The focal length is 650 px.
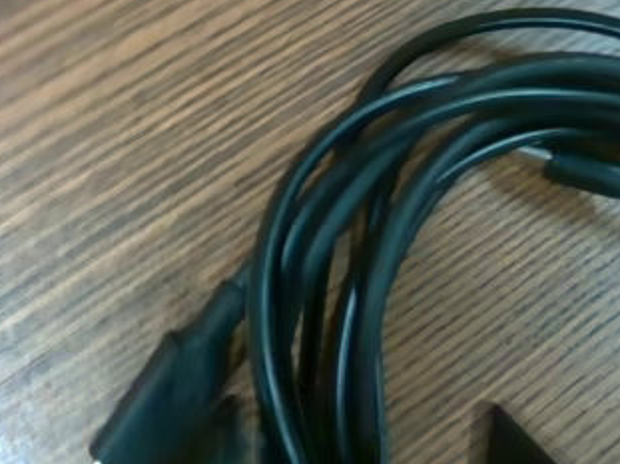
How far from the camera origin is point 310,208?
10.7 cm

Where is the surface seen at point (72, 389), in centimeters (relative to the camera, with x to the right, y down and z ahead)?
(-3.9, 2.6, 11.3)

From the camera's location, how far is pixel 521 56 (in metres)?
0.110

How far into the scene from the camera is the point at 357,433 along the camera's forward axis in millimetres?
107

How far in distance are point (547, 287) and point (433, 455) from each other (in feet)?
0.125

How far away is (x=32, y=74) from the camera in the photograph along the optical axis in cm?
11.3

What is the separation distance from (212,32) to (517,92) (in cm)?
5.5

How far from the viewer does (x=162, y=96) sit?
11.5 centimetres

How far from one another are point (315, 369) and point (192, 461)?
0.133 feet

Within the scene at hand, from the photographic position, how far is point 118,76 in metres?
0.114

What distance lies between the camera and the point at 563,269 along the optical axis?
0.122 metres

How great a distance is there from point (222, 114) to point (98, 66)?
22 millimetres

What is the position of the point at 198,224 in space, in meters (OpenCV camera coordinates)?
(-0.019, -0.002, 0.115)

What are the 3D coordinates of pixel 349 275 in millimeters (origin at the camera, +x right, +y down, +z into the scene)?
(7, 7, 111)

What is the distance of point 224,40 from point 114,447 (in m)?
0.071

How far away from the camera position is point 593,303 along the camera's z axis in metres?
0.123

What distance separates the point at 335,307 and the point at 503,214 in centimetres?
3.8

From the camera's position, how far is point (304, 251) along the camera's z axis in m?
0.107
